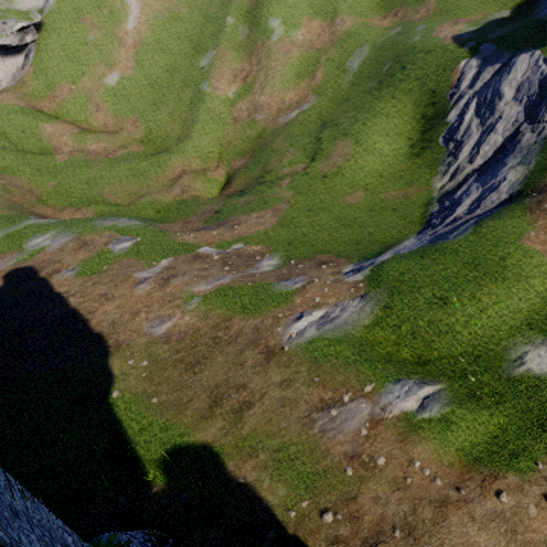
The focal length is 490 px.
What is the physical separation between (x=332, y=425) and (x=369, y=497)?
308 cm

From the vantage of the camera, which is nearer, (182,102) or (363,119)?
(363,119)

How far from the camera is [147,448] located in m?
20.7

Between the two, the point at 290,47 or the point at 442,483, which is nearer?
the point at 442,483

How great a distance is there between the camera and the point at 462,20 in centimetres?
4393

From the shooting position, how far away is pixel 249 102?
5367 centimetres

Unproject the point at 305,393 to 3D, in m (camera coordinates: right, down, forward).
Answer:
(1.40, 4.70, 19.79)

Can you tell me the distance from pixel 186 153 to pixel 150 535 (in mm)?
42122

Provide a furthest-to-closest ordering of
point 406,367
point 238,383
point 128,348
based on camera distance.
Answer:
1. point 128,348
2. point 238,383
3. point 406,367

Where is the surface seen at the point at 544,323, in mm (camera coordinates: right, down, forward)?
(10948, 2026, 18493)

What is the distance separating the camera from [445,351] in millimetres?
19948

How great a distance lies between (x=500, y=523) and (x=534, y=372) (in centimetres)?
590

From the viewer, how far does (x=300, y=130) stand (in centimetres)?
4696

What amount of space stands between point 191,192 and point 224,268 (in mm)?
20063

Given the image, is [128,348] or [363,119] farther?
[363,119]

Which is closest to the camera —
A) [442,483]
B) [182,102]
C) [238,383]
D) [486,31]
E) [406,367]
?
[442,483]

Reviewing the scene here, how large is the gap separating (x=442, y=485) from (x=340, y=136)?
108 feet

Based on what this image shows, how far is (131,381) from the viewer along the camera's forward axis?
941 inches

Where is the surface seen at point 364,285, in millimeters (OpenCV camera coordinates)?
(4826, 577, 24873)

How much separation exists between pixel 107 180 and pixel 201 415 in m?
35.0

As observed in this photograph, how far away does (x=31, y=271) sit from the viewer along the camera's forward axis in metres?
33.9

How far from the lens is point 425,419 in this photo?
16.8 m

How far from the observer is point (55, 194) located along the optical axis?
48.0 metres
